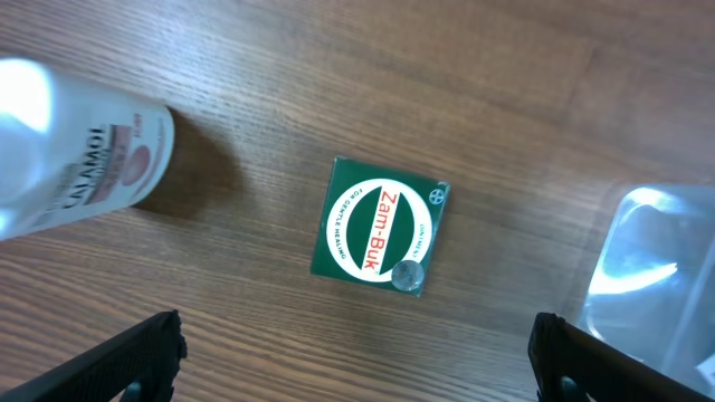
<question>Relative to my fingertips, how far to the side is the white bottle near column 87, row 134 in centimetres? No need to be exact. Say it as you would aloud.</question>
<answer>left: ten centimetres</answer>
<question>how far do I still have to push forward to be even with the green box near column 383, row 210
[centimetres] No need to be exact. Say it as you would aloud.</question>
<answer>ten centimetres</answer>
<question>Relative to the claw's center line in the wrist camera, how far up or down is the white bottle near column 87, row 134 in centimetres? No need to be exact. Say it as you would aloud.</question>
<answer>up: four centimetres</answer>
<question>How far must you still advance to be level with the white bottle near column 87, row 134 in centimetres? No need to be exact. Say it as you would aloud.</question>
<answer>five centimetres</answer>
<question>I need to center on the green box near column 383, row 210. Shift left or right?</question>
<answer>right</answer>
